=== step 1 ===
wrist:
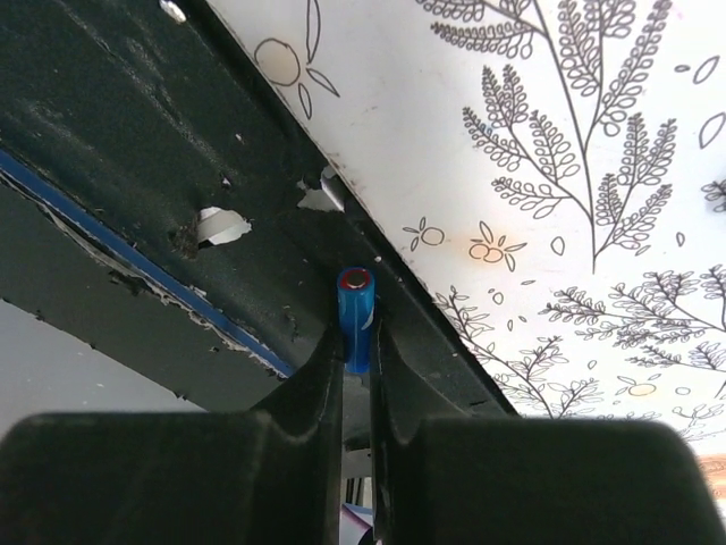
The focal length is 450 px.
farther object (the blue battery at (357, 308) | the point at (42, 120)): blue battery at (357, 308)
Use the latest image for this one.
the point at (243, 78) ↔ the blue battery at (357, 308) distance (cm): 6.5
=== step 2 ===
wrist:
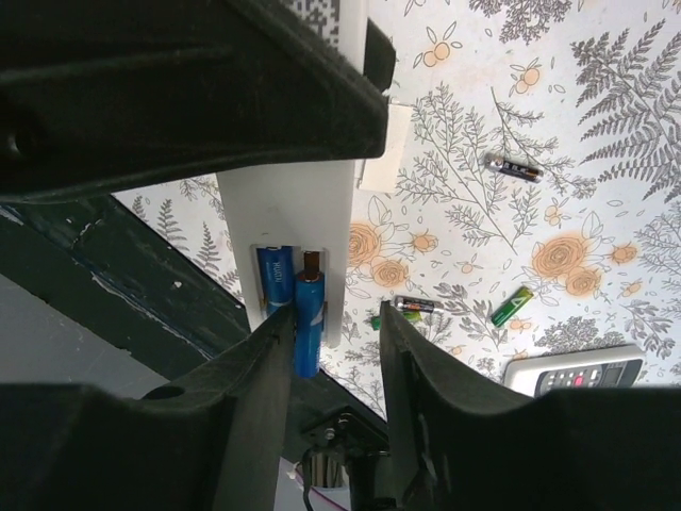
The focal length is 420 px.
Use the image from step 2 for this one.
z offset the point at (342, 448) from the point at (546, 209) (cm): 16.8
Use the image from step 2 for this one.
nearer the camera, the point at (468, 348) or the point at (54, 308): point at (54, 308)
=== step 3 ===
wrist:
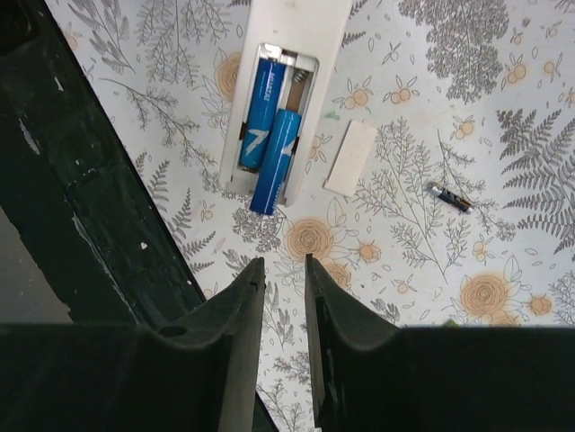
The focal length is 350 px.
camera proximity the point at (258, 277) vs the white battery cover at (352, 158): point at (258, 277)
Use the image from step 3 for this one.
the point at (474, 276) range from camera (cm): 32.2
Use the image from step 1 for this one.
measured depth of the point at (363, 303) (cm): 12.4
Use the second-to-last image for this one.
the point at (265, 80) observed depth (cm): 7.8
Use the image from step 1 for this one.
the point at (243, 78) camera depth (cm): 8.6
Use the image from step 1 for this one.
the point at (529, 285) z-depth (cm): 12.0
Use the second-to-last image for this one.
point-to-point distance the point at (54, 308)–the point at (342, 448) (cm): 33.1
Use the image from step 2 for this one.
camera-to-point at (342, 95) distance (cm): 8.0
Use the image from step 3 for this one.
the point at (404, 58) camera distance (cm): 28.4
